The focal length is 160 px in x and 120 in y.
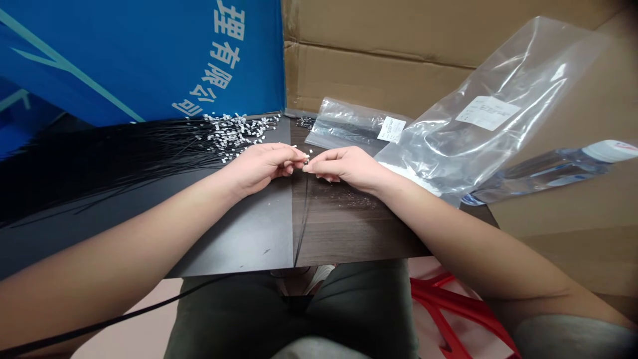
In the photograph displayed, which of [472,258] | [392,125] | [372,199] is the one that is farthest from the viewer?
[392,125]

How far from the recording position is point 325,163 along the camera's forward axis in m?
0.227

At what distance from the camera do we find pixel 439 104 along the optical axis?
12.55 inches

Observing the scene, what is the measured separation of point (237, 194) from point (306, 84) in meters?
0.333

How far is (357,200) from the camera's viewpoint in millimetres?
296

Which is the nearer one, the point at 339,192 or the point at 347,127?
the point at 339,192

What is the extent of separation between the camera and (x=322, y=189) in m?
0.302

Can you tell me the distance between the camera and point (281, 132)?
39.4 cm

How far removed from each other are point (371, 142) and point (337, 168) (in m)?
0.214

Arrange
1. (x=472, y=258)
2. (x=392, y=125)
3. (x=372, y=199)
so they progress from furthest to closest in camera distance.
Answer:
(x=392, y=125) → (x=372, y=199) → (x=472, y=258)

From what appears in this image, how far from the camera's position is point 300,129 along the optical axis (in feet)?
1.361

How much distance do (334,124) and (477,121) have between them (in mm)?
255

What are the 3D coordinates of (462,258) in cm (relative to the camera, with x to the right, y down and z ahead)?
(19.3, 13.3, 20.5)

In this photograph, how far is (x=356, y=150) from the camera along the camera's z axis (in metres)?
0.235

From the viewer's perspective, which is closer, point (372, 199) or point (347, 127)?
point (372, 199)

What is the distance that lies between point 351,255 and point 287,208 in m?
0.137

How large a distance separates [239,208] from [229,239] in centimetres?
6.1

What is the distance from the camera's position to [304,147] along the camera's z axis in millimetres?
370

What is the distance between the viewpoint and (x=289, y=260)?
224 mm

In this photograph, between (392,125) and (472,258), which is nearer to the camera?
(472,258)

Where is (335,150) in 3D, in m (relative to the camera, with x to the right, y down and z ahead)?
(0.035, -0.062, 0.250)

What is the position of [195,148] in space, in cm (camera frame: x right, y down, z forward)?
(-23.8, -8.6, 32.2)

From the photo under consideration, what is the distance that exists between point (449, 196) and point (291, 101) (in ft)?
1.407
